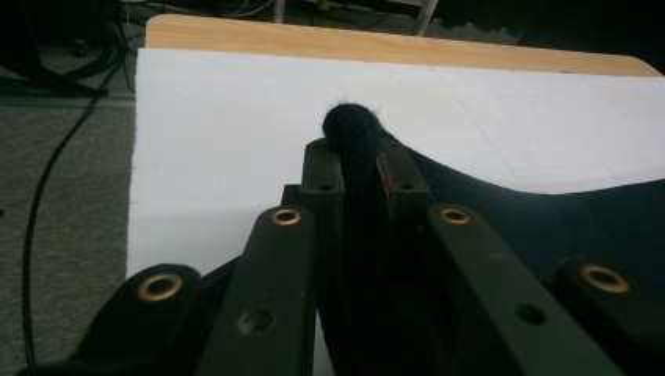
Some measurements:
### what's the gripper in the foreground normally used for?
it's used for grabbing and holding things so they can be picked up or moved.

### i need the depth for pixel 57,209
about 85.2 centimetres

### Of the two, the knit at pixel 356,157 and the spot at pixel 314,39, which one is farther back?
the spot at pixel 314,39

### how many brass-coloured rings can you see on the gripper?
four rings

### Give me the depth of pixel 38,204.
about 84.7 centimetres

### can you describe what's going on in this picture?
a black gripper is pinching a fold of dark fabric over a table with a white covering. the table has a light wooden edge, and behind it there's a dim area with some cables. grey carpet shows on the left with a black cable running across it.

